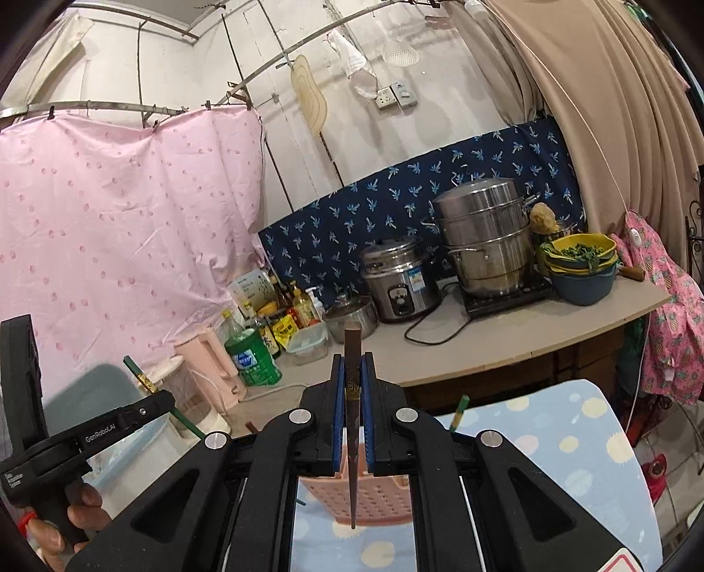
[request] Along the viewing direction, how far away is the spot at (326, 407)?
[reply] approx. 0.084 m
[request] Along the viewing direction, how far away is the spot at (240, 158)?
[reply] approx. 1.075 m
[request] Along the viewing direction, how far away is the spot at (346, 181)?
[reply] approx. 1.161 m
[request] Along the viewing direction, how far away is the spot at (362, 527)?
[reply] approx. 0.312 m
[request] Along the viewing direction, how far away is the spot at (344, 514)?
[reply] approx. 0.318 m
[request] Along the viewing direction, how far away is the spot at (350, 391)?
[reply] approx. 0.112 m
